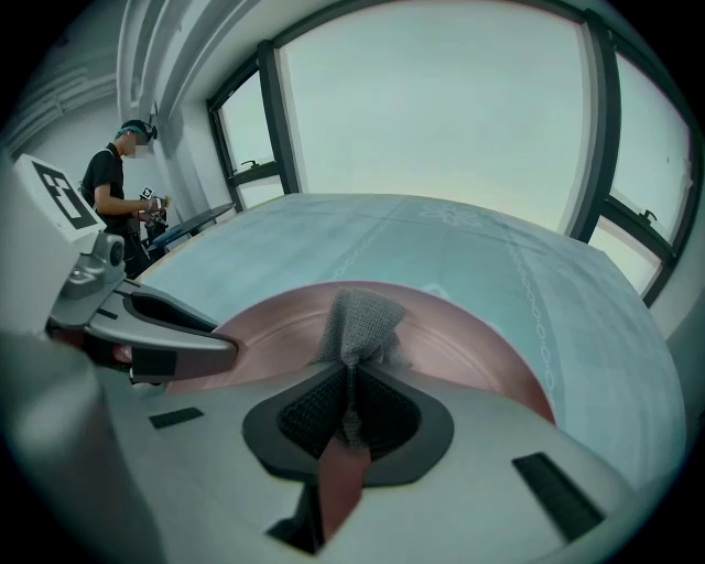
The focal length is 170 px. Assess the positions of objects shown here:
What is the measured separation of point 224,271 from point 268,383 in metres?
0.26

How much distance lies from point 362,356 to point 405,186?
85.5 centimetres

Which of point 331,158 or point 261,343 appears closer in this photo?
point 261,343

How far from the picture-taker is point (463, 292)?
16.8cm

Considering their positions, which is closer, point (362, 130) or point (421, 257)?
point (421, 257)

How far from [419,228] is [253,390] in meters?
0.33

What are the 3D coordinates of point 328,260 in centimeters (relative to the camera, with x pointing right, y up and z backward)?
(-3.3, 2.9, -23.8)

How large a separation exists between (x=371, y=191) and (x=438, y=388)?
947 mm

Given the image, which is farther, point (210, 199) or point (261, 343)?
point (210, 199)

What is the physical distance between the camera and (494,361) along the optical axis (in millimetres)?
89

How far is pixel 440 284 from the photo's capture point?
18.0 cm

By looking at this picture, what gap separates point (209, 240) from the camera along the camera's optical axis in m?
0.38

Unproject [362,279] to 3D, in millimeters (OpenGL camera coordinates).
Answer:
(14, 2, -200)

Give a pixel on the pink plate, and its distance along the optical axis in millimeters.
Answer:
(468,345), 105 millimeters

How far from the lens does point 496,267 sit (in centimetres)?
19.4

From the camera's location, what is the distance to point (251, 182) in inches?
49.62

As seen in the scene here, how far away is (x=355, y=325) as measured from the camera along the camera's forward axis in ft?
0.35

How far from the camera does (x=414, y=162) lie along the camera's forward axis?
2.115ft
